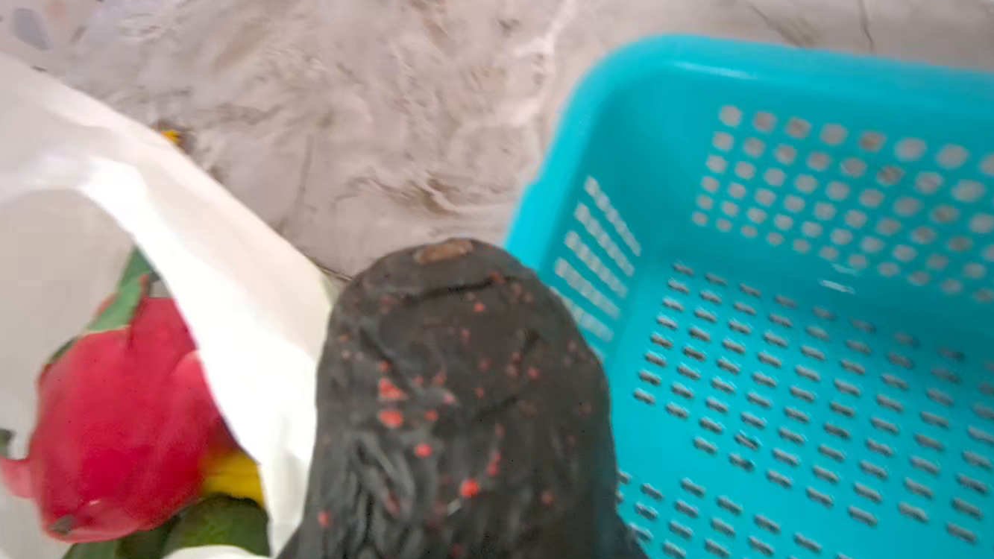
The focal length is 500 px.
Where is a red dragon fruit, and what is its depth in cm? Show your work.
Location: (130, 428)
Edge pixels: (51, 358), (202, 480)
Apparent span = sqrt((202 - 51)^2 + (480 - 358)^2) = 194 px
Actual span: about 8.5 cm
Distance = focal length * actual span / apparent span = 500 * 8.5 / 194 = 21.9 cm
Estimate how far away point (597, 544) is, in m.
0.06
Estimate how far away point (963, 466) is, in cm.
19.7
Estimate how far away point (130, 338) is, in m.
0.23
